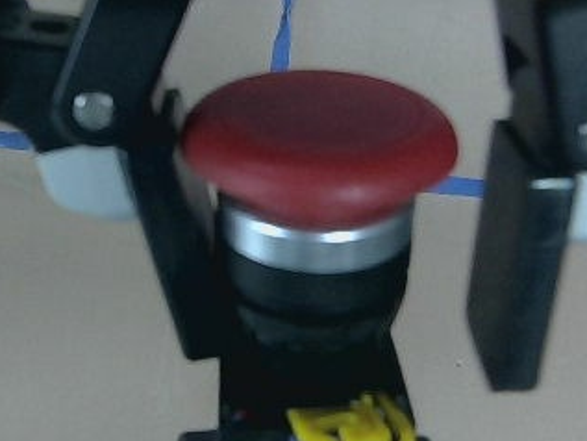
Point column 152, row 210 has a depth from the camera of 11.6 centimetres.
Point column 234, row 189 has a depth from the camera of 11.3 centimetres.
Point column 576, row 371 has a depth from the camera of 44.5 centimetres.
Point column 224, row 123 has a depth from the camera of 11.8 centimetres.
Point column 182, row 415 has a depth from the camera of 44.4 centimetres.
